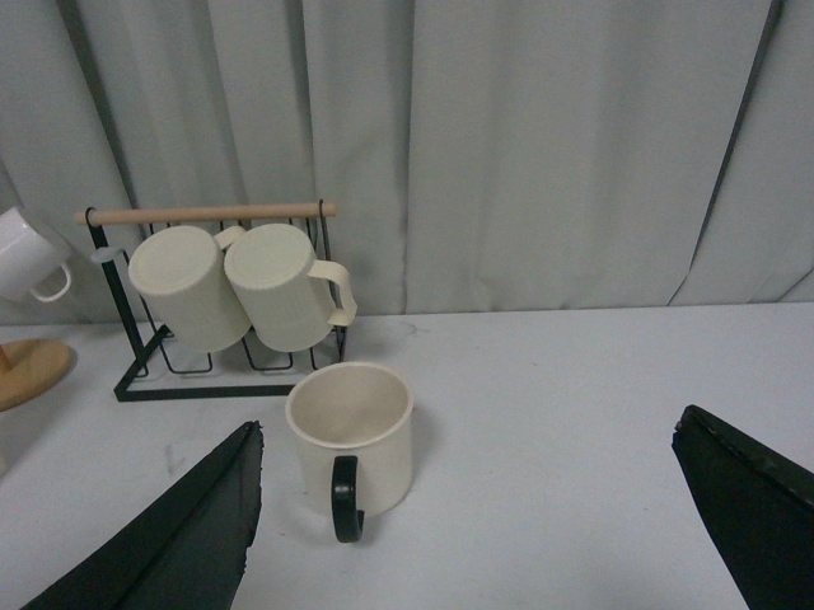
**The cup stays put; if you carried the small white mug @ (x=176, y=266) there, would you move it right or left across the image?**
Right.

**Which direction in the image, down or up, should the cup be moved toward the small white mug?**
Up.

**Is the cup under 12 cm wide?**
Yes.

